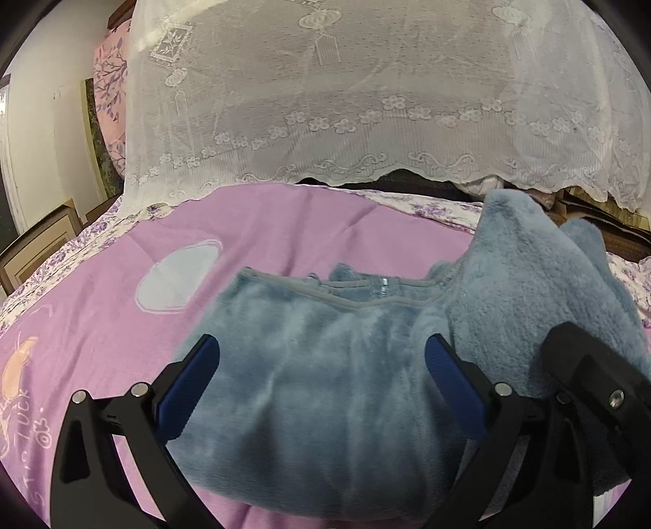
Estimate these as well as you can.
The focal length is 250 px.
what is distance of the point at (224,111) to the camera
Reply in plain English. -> Looking through the camera, the point at (224,111) is about 52.9 centimeters away.
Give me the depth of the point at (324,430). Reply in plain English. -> From where the picture was taken, the point at (324,430) is about 13.6 centimeters away.
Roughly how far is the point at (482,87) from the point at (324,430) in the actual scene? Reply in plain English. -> From the point at (482,87) to the point at (324,430) it is 60.7 centimeters.
